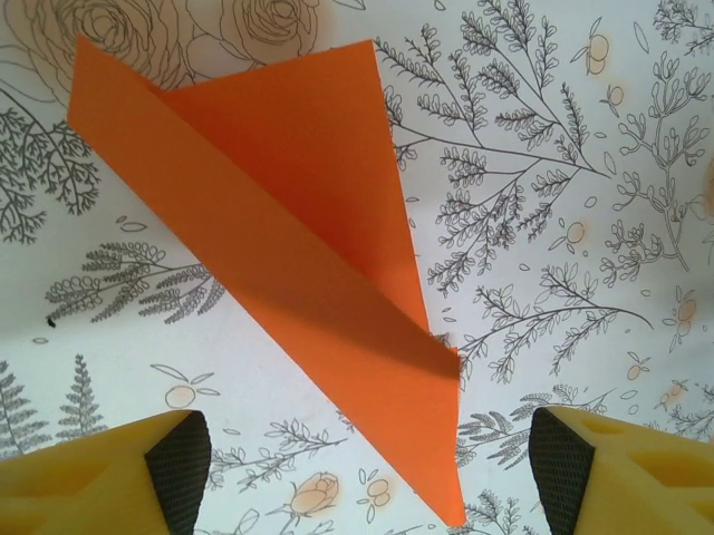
How far forward of the tool tip is the sheet located at 551,123, along the tool axis?
0.099 metres.

Should you shift left or right to be lined up with the sheet located at 551,123?
Right.

Which way is the orange paper located at 266,164 from the fingertips, left or right, and how far?
Left by 0.028 metres.

Where does the orange paper located at 266,164 lie vertically with respect to the gripper's line of approach, according to the wrist camera?
Up by 0.046 metres.

How far does the TCP still need to travel forward to reach the level of the drawn rose located at 316,495?
0.039 metres.

